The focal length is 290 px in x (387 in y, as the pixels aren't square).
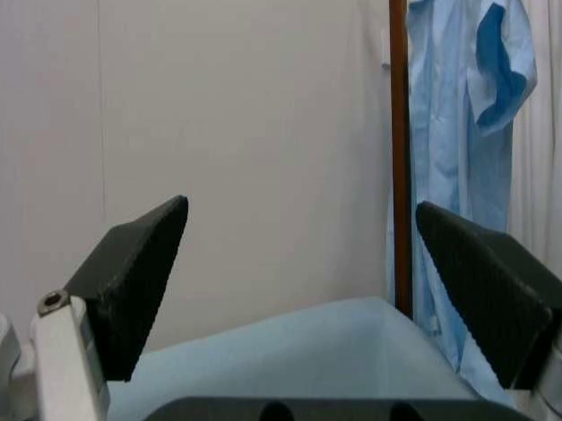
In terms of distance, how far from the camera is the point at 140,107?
0.541 meters

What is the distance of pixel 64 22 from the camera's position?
477 mm

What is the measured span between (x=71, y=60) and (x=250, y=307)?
19.39 inches

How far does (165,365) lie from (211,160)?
0.313 metres

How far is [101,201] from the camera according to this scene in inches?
19.92

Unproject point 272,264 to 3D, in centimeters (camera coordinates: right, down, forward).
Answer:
(-2.0, 9.8, 70.2)

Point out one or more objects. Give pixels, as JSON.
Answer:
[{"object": "post", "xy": [401, 173]}]

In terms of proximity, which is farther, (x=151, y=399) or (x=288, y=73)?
(x=288, y=73)

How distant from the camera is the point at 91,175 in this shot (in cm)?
49.6

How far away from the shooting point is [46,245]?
462mm

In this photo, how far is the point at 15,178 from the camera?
0.440 m

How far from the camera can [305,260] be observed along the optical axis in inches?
29.73

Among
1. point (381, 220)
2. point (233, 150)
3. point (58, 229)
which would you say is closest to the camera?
point (58, 229)

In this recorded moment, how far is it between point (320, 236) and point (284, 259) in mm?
123

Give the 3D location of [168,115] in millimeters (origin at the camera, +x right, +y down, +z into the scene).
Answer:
(-223, -141, 570)

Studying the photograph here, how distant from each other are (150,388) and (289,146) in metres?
0.494

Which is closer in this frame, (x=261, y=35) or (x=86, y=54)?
(x=86, y=54)

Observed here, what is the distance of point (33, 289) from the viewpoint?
455mm
